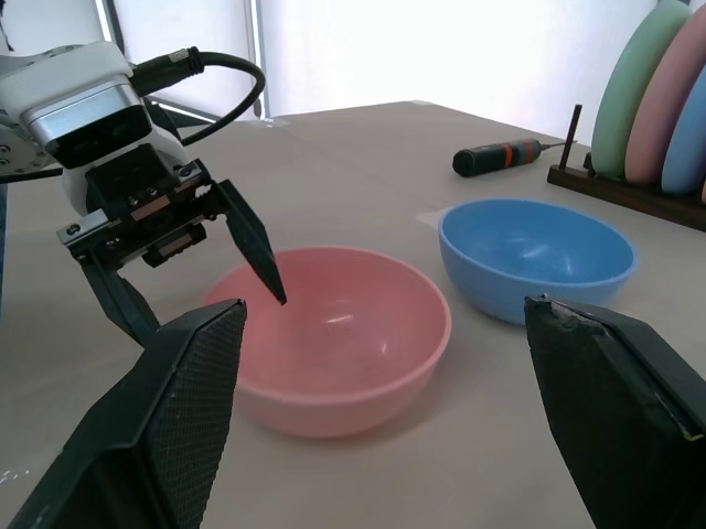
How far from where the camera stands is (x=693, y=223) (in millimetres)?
454

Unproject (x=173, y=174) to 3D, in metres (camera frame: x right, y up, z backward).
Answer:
(-0.084, 0.044, -0.210)

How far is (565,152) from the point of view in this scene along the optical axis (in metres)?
0.549

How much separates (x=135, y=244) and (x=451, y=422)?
0.188 m

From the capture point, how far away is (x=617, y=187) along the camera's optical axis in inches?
19.55

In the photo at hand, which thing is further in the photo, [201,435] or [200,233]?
[200,233]

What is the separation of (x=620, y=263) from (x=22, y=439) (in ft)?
1.240

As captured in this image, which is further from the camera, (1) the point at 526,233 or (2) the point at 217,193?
(1) the point at 526,233

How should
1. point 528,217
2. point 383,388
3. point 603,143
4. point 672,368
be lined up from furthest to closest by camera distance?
1. point 603,143
2. point 528,217
3. point 383,388
4. point 672,368

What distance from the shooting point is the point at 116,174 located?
0.200 metres

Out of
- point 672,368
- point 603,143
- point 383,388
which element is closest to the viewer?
point 672,368

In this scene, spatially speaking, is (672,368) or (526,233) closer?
(672,368)

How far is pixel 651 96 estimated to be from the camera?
433 mm

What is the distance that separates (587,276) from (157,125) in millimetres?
315

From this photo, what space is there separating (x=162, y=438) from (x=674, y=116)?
1.778ft

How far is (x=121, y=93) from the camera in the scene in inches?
6.74

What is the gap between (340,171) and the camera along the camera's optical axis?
1.894ft

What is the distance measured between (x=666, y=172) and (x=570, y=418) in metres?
0.486

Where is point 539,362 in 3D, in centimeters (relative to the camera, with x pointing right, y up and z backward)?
(4.1, -2.1, -9.2)

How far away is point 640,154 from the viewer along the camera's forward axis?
0.459m

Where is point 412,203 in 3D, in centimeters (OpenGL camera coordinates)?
(7.5, 7.0, -49.7)

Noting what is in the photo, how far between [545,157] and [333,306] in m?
0.504

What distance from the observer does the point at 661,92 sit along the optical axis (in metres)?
0.427
